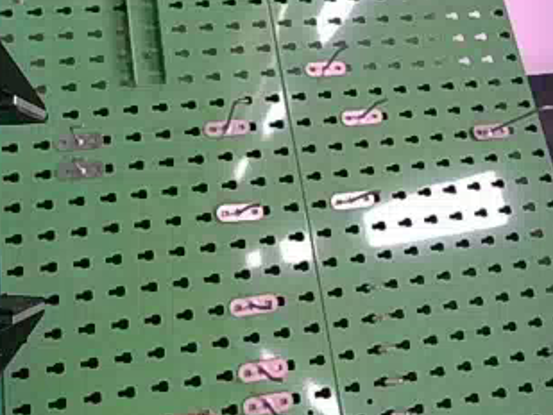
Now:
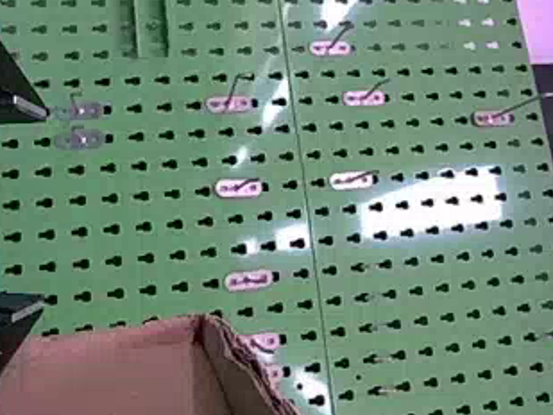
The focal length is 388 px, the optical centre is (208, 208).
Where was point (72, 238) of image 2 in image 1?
[74, 270]
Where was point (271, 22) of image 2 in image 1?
[266, 45]
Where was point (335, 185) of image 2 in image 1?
[337, 205]
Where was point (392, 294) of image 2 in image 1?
[400, 314]
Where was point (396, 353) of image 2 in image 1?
[407, 374]
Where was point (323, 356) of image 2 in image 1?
[332, 381]
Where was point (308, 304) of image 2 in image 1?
[315, 328]
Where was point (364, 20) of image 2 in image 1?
[358, 40]
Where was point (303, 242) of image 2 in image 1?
[307, 265]
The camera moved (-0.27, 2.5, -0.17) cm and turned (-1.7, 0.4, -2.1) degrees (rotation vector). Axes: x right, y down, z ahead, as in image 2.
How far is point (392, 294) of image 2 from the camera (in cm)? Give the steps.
Match in image 1: (400, 314)
Lens distortion: small
Without the rotation = (400, 314) rotated by (1.7, -0.4, 2.1) degrees = (391, 308)
Disparity in y = 308 - 294 = 14 px
Pixels from centre = 308 - 208 = 100 px
Depth = (focal length · move down - pixels from centre · move ahead) / disparity = (388 · 2.5 - 100 · (-0.17)) / 14 = (970 - (-17)) / 14 = 987 / 14 = 70.5 cm
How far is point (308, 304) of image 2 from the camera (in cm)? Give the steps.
Match in image 1: (315, 328)
Lens distortion: small
Without the rotation = (315, 328) rotated by (1.7, -0.4, 2.1) degrees = (307, 319)
Disparity in y = 319 - 304 = 15 px
Pixels from centre = 319 - 208 = 111 px
Depth = (focal length · move down - pixels from centre · move ahead) / disparity = (388 · 2.5 - 111 · (-0.17)) / 15 = (970 - (-18.87)) / 15 = 988.87 / 15 = 65.9 cm
